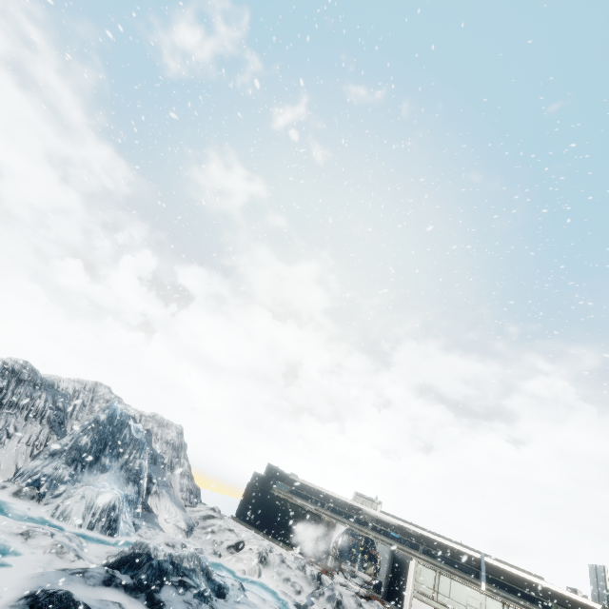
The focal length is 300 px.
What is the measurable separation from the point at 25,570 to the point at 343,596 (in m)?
16.0

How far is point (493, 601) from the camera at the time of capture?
58.0 ft

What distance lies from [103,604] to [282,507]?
18.1 metres

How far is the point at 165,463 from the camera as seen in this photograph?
2370 cm

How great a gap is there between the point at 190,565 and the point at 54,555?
4813 mm

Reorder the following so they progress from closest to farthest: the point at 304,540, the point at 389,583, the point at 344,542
the point at 389,583, the point at 304,540, the point at 344,542

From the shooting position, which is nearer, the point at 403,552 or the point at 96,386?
the point at 403,552

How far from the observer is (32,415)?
18359mm

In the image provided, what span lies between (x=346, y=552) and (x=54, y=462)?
2565 cm

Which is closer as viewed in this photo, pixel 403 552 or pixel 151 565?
pixel 151 565

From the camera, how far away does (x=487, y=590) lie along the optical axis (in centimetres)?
1830

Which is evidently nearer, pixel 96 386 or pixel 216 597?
pixel 216 597

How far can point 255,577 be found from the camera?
17.0 m

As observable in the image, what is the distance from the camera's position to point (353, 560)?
2653 cm

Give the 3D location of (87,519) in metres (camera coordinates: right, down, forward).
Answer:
(-9.94, 9.81, 13.92)

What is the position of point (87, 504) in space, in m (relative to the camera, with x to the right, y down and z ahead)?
(-10.24, 9.44, 14.34)

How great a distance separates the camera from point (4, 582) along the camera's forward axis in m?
8.36

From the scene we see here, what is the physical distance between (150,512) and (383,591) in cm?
1563

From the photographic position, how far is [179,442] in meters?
26.0

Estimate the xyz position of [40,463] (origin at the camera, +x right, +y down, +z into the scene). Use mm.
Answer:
(-14160, 8547, 16328)

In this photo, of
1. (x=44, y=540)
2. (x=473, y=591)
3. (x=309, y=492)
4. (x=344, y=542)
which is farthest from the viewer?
(x=344, y=542)

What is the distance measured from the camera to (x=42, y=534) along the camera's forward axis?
11.1m

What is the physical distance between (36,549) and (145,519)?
9.04 m
